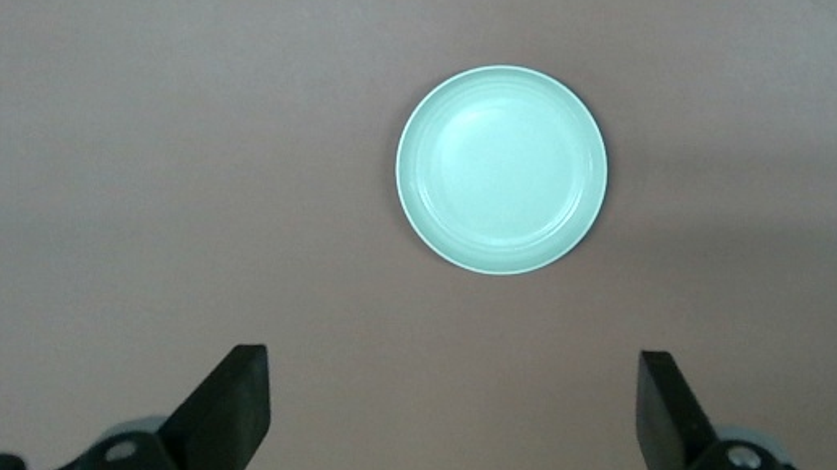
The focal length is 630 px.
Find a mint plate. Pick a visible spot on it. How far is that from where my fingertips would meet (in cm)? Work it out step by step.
Where the fingertips would meet: pixel (454, 381), depth ≈ 16.4 cm
Mint plate: pixel (504, 170), depth ≈ 61.2 cm
Ahead = object depth − fingertip depth = 61.2 − 16.4 = 44.8 cm
Right of the fingertips ≈ 2.0 cm
Down from the fingertips ≈ -3.6 cm
Total distance = √(ahead² + right² + down²) = √(44.8² + 2.0² + (-3.6)²) = 45.0 cm
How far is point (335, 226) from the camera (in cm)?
62.6
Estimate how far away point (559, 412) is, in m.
0.64
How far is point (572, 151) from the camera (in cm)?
60.5
